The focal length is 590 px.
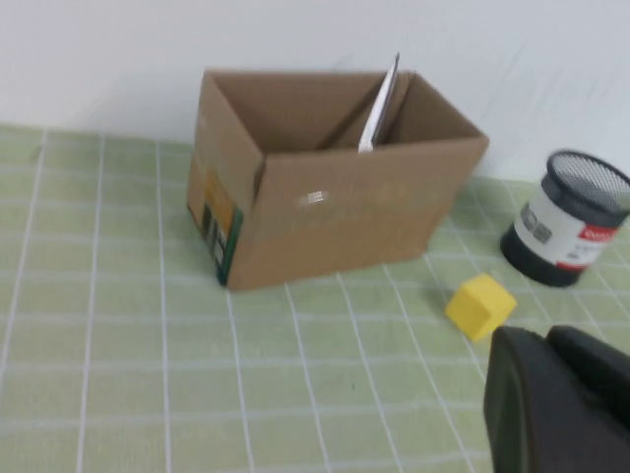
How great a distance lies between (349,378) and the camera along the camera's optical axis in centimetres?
40.2

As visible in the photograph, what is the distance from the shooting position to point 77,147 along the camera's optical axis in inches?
20.37

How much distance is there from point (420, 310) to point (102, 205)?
264 mm

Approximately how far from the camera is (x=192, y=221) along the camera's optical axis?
0.482 m

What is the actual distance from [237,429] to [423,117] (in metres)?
0.290

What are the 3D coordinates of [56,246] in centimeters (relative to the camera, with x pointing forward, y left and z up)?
(43.0, 18.3, -0.2)

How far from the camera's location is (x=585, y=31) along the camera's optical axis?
1.836ft

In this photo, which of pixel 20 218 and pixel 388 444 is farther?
pixel 20 218

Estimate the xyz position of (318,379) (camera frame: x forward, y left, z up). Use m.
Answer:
(0.395, -0.004, -0.090)

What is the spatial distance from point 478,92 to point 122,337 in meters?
0.407

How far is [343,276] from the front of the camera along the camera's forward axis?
474 mm

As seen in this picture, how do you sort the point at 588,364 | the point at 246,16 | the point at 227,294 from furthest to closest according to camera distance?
the point at 246,16 > the point at 227,294 > the point at 588,364

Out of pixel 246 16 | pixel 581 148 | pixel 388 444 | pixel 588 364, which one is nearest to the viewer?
pixel 588 364

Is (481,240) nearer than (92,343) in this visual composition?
No

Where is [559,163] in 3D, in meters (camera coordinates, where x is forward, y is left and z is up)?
(0.528, -0.218, 0.072)

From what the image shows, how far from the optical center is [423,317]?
0.461m

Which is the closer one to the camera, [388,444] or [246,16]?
[388,444]

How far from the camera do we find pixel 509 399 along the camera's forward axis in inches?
3.33

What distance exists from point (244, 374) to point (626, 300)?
36.0 centimetres

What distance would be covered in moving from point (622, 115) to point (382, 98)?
1.025 ft

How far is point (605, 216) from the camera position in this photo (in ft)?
1.582

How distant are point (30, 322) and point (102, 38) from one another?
24.0cm

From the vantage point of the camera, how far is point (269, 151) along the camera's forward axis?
0.477m
